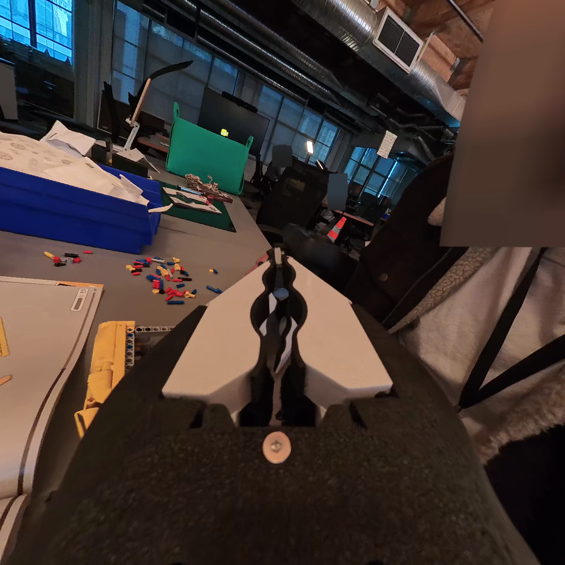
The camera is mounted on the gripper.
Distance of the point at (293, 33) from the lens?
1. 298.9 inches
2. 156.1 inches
2
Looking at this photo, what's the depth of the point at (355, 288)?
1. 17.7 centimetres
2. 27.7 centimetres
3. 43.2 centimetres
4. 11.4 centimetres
3
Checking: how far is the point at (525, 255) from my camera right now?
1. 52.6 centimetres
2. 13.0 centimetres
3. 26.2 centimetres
3
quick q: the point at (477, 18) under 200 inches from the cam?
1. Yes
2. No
1
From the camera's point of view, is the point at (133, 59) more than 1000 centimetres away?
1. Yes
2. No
2
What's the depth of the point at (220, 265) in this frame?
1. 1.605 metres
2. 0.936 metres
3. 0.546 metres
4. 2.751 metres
3
